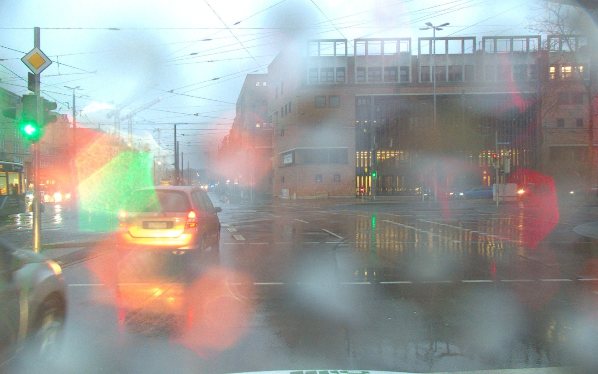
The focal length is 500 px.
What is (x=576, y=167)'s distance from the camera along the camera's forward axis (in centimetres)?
6520

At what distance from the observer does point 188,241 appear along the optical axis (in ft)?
30.6

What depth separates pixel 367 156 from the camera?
218ft

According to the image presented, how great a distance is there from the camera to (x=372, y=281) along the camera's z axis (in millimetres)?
8251

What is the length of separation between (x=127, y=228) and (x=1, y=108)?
11.8 ft

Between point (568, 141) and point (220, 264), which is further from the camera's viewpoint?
point (568, 141)

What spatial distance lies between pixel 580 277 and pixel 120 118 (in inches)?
372

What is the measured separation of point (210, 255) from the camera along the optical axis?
9486 millimetres

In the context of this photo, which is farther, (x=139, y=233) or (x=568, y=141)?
(x=568, y=141)

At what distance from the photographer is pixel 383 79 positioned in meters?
66.4

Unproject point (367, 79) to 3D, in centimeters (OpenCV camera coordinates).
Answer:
(840, -1317, 6664)

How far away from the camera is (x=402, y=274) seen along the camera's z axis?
9.06 meters

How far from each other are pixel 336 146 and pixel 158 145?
57.9 metres

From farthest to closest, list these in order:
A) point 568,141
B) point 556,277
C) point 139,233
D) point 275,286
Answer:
point 568,141
point 139,233
point 556,277
point 275,286

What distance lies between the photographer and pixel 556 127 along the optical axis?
6549 centimetres

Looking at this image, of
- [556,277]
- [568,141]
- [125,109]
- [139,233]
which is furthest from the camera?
[568,141]

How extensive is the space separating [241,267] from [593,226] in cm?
1558

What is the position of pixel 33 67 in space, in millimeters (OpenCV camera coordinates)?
(-5477, -2241, 10185)

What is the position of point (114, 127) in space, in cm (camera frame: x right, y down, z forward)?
(-412, -117, 1096)

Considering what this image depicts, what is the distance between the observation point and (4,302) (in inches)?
138

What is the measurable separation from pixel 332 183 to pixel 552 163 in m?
28.7

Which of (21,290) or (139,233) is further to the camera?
(139,233)

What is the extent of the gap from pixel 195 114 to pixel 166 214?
185cm
